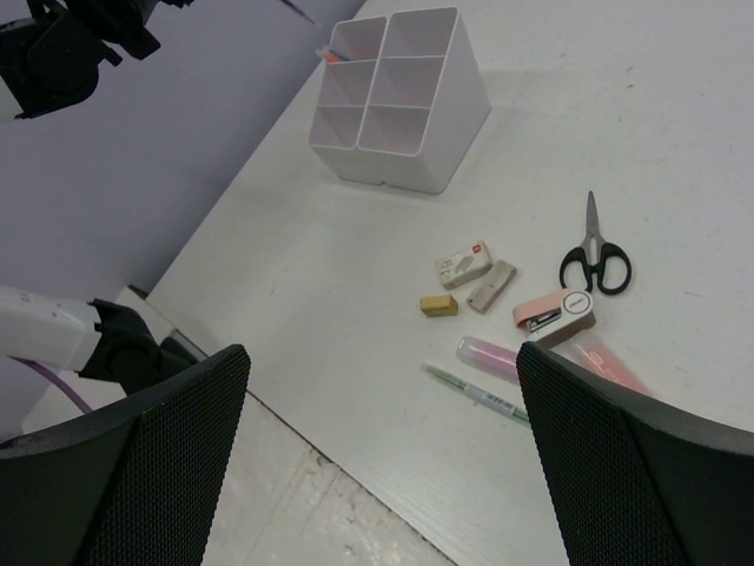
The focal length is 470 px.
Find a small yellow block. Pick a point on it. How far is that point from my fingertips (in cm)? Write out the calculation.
Where the fingertips would meet: at (381, 346), depth ≈ 14.9 cm
Small yellow block: at (443, 305), depth ≈ 44.5 cm
Forward = object depth − fingertip depth = 44.5 − 14.9 = 29.6 cm
Right of the fingertips ≈ 5.6 cm
Down from the fingertips ≈ -0.3 cm
Total distance = √(forward² + right² + down²) = √(29.6² + 5.6² + (-0.3)²) = 30.1 cm
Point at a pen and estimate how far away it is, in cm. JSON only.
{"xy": [473, 392], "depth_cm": 40.5}
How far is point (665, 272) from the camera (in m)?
0.380
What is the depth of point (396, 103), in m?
0.558
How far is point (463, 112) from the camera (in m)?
0.528
